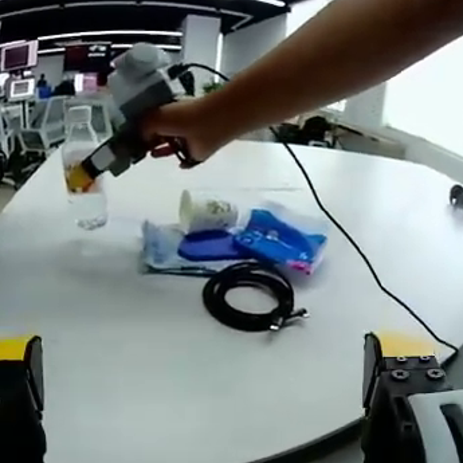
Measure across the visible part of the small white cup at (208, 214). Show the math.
Physical size ~ 5.2 cm
Opposite edges: (208, 196), (208, 230)
Apparent size = 230 - 196 = 34 px
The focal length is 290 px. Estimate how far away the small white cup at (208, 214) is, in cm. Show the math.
Depth = focal length * physical size / apparent size = 290 * 5.2 / 34 = 44.4 cm
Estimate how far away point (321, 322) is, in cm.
31.1
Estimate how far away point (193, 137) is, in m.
0.279
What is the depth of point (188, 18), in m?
4.805
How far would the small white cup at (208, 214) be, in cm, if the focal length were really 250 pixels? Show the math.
Depth = focal length * physical size / apparent size = 250 * 5.2 / 34 = 38.2 cm
